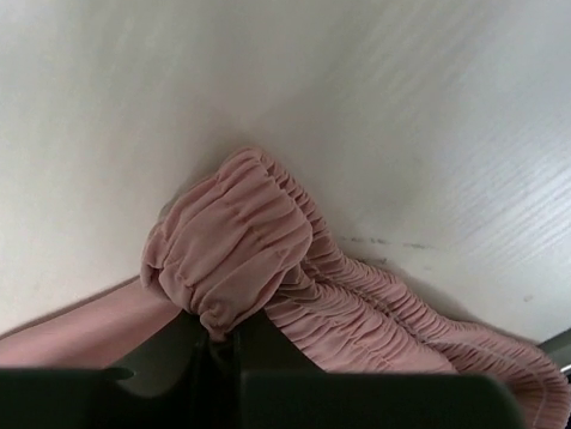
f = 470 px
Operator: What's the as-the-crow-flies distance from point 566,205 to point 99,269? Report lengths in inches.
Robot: approx 5.6 inches
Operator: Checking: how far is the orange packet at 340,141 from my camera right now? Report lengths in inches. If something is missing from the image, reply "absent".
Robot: absent
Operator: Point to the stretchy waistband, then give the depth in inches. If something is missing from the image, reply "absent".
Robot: 236,239, 4.5 inches
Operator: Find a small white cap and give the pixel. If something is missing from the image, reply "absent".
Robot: absent
